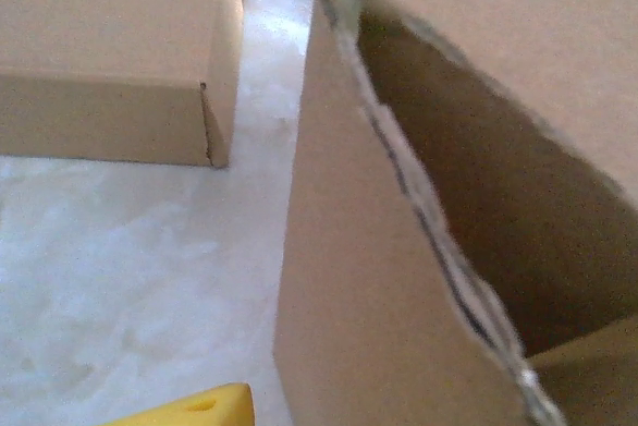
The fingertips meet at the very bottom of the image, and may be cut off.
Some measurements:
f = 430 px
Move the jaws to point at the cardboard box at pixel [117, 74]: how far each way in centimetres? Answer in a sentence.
In the plane perpendicular to the gripper's axis, the tool must move to align with the cardboard box at pixel [117, 74] by 9.0 centimeters to the left and 6.1 centimeters up.

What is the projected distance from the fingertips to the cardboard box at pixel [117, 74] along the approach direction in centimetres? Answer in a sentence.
Ignoring sideways offset, the cardboard box at pixel [117, 74] is ahead of the fingertips along the tool axis by 11.0 centimeters.

